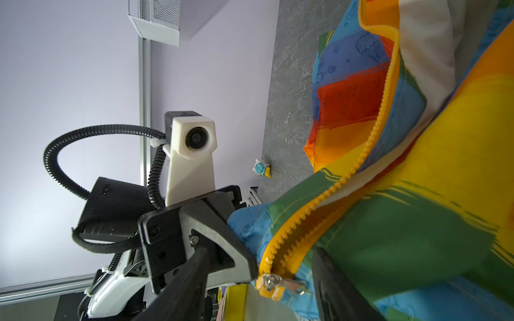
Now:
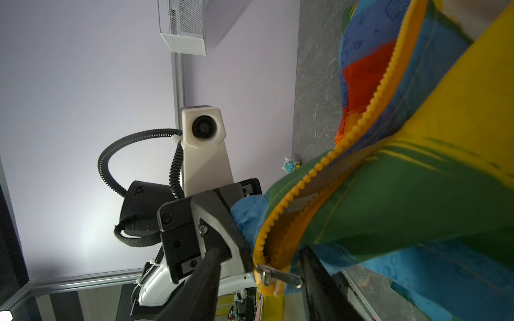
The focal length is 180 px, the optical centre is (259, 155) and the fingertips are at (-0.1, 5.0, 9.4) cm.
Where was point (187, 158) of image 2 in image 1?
[175, 166]
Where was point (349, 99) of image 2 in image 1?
[321, 115]
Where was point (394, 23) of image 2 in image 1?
[362, 57]
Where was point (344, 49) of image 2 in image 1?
[320, 70]
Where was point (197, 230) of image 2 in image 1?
[187, 239]
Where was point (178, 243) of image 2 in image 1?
[164, 255]
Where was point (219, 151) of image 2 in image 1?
[207, 160]
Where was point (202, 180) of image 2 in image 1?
[186, 187]
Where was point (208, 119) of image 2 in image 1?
[202, 130]
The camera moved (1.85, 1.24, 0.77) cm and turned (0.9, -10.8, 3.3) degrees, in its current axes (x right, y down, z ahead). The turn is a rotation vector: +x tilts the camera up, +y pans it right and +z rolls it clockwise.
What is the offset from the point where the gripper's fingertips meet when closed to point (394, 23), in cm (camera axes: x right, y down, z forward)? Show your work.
In image 1: (362, 57)
Lens distortion: small
With the camera's turn undone = (362, 57) rotated by (-0.9, 10.8, -3.3) degrees = (405, 40)
Shift in y = 40 - 23 = 17 px
Pixels from centre = 40 - 155 = -115 px
Depth = (focal length * move down - pixels from centre * move ahead) / shift = (180 * 1.24 - (-115) * 0.77) / 17 = (223.2 - (-88.55)) / 17 = 311.75 / 17 = 18.3 cm
Right of the camera ~ 13.7 cm
Down from the camera ~ -12.5 cm
From the fingertips = (right, down, depth) - fingertips = (13.7, -12.5, 18.3) - (-0.1, 5.0, 9.4) = (13.8, -17.5, 8.9) cm
If I closed now, would that point be between the fingertips? no
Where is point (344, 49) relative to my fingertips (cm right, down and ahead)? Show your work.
In image 1: (320, 70)
Lens distortion: small
With the camera's turn undone = (320, 70) rotated by (-0.9, 10.8, -3.3) degrees = (355, 62)
Shift in y = 62 - 49 = 13 px
Pixels from centre = 62 - 155 = -93 px
Depth = (focal length * move down - pixels from centre * move ahead) / shift = (180 * 1.24 - (-93) * 0.77) / 13 = (223.2 - (-71.61)) / 13 = 294.81 / 13 = 22.7 cm
Right of the camera ~ 10.7 cm
Down from the camera ~ -12.5 cm
From the fingertips = (right, down, depth) - fingertips = (10.7, -12.5, 22.7) - (-0.1, 5.0, 9.4) = (10.8, -17.5, 13.3) cm
If I closed now, would that point be between the fingertips? no
